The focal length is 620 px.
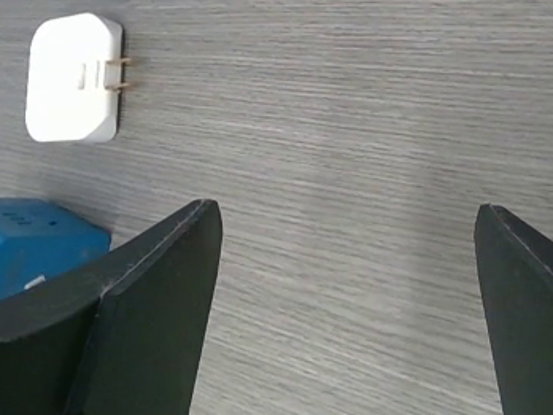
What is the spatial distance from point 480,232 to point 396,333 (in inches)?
4.00

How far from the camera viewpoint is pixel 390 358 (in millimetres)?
238

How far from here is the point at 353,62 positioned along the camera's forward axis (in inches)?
9.76

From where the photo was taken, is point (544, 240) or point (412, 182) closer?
point (544, 240)

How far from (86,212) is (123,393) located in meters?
0.26

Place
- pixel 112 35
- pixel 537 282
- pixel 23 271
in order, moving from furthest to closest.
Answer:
pixel 112 35, pixel 23 271, pixel 537 282

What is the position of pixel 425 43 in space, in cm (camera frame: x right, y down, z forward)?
(5.7, -6.3, 23.0)

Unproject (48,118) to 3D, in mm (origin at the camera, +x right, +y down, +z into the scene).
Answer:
(-116, -47, 333)

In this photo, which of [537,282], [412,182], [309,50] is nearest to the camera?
[537,282]

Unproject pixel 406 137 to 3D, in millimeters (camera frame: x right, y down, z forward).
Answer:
(50, -27, 235)

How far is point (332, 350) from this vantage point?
25.3 cm

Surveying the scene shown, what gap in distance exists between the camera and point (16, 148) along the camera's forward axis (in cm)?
37.6

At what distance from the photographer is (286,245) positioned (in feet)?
0.87

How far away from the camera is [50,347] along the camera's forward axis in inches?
2.90

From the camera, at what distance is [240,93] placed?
28.2cm

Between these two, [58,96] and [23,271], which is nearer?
[23,271]

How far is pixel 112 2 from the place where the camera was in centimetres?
33.3

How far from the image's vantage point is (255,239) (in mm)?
276

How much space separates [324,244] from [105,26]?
161mm

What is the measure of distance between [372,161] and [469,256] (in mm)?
53

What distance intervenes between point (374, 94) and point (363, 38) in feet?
0.08

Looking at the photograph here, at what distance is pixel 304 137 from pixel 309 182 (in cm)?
1.9

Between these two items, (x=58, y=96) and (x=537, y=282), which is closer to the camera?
(x=537, y=282)
